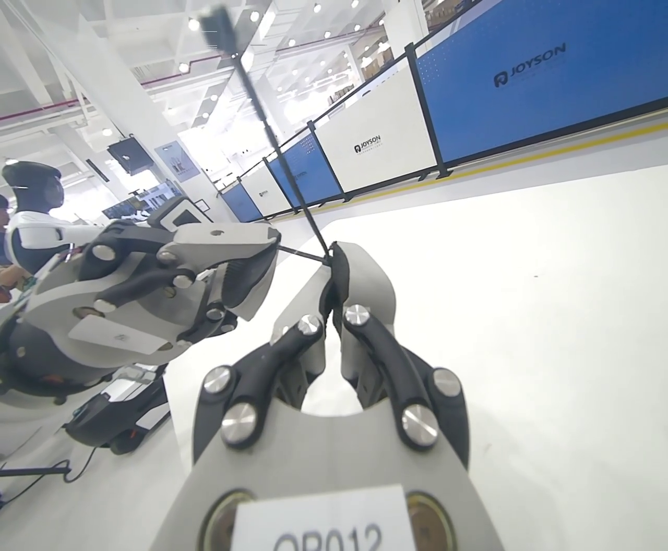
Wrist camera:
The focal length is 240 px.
What's the depth to the spot at pixel [229, 195] in meters? 4.32 m.
How far does the spot at pixel [520, 62] lie from the point of view of this shot in meters? 1.34 m.
How distant is the spot at pixel [288, 12] from the spot at pixel [151, 62] in meters? 2.43 m.
Give the depth of the spot at pixel [552, 368] relative to the camera. In meters, please. 0.18 m.
Length of the straight line joining the spot at pixel [229, 195] and the spot at pixel [382, 156] in meters? 3.23 m.
Find the depth of the spot at pixel [85, 123]. In meters, please. 3.50 m.
As seen in the photo, which lies farther from the camera: the spot at pixel [382, 156] or the spot at pixel [151, 62]? The spot at pixel [151, 62].
